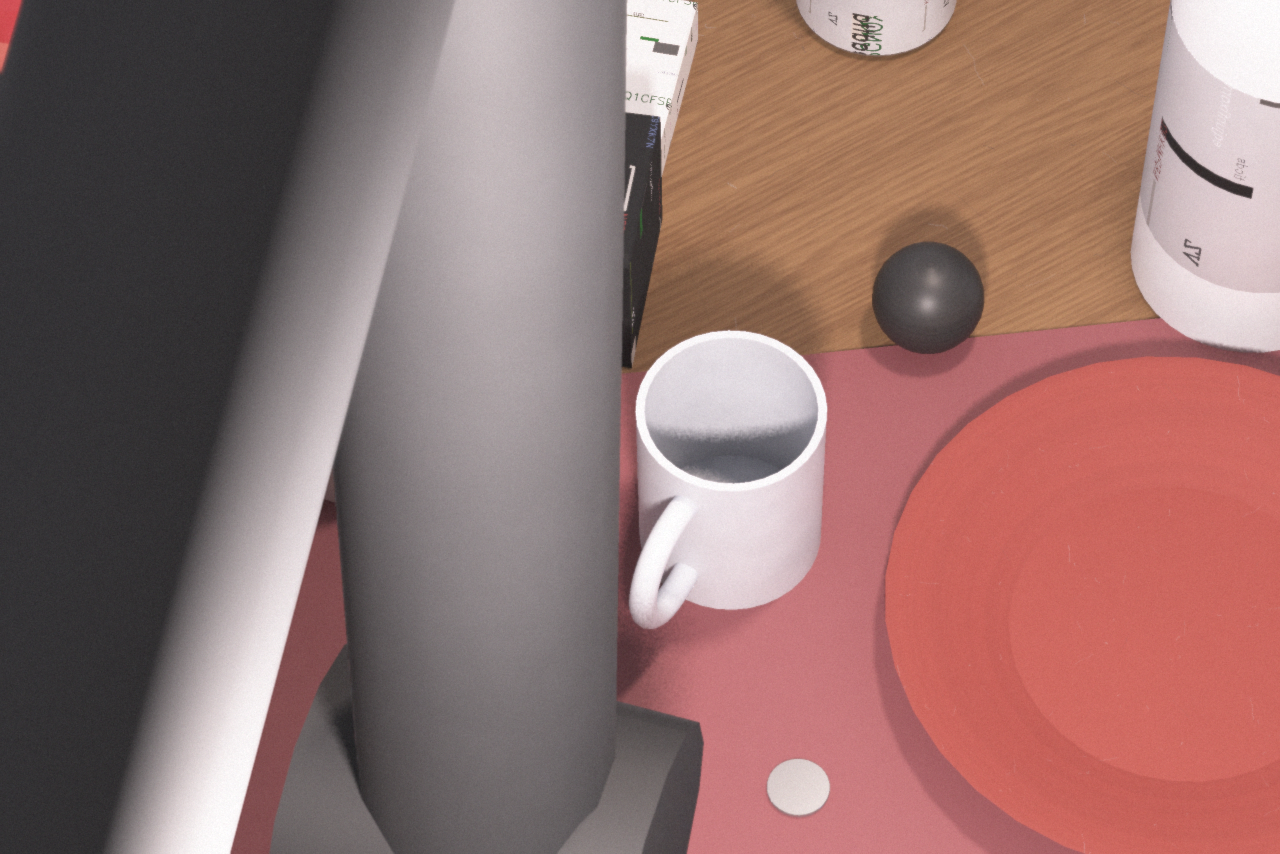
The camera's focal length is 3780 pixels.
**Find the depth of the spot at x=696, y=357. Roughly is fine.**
Maybe 1.4 m.

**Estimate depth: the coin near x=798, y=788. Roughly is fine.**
It's 1.3 m away.

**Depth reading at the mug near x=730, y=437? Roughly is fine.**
It's about 1.4 m away.

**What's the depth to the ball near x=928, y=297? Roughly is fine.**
1.4 m from the camera.

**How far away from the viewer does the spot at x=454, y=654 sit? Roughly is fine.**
I'd estimate 1.0 m.

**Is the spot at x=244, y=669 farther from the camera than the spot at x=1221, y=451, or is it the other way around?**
It would be the spot at x=1221, y=451.

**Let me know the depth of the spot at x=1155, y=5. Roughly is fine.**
It's roughly 1.5 m from the lens.

